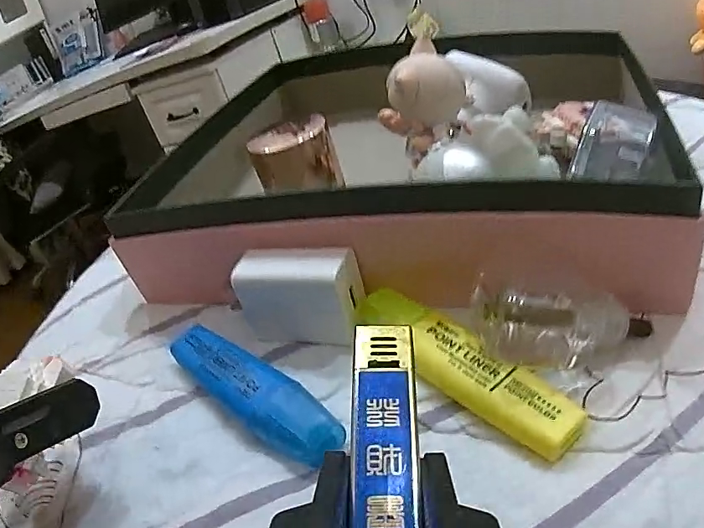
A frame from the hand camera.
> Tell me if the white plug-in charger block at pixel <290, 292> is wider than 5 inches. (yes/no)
no
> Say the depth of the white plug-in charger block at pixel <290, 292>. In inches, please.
8.0 inches, roughly.
